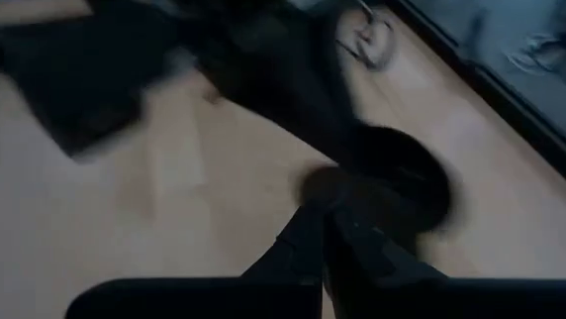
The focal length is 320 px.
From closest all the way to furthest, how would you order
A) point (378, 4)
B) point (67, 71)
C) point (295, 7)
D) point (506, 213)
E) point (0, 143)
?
point (67, 71), point (295, 7), point (506, 213), point (0, 143), point (378, 4)

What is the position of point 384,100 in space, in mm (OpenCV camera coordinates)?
(108, -63, 339)

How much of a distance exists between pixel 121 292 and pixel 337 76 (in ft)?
0.422

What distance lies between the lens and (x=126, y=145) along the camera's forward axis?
30.3 cm

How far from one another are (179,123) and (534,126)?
1.125ft

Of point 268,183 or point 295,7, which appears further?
point 268,183

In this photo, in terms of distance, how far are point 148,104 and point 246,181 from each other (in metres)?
0.146

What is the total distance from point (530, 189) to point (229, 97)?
271mm

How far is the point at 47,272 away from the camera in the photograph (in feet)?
0.757

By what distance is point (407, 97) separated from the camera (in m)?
0.341

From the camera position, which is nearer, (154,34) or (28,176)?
(154,34)

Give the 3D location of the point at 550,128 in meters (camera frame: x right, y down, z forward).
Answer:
(0.251, -0.029, 0.291)

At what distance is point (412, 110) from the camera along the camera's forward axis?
0.329m

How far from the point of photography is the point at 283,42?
127mm

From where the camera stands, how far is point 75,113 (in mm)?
88

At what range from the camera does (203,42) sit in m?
0.129

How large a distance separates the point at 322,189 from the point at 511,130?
206 millimetres

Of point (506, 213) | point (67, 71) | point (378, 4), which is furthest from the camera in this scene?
point (378, 4)

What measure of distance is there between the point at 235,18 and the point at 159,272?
7.27 inches

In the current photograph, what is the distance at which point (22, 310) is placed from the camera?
216mm

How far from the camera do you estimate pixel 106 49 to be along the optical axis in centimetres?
9.0

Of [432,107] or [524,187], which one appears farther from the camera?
[432,107]

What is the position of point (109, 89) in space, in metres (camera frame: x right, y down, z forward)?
(-0.048, -0.019, 0.090)
